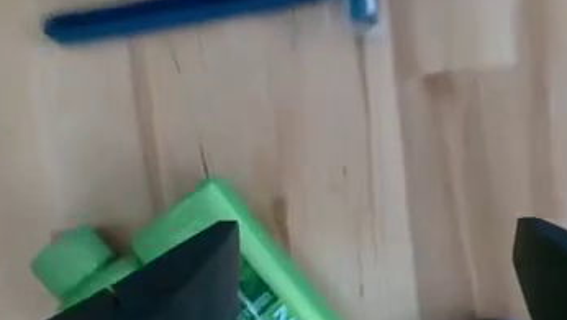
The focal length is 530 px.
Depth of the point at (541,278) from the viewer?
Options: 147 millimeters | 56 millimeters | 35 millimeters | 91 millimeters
91 millimeters
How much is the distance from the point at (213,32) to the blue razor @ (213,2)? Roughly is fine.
12 millimeters
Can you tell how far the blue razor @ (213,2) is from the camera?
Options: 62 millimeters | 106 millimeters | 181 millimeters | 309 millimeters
181 millimeters
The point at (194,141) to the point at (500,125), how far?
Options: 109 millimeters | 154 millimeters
109 millimeters
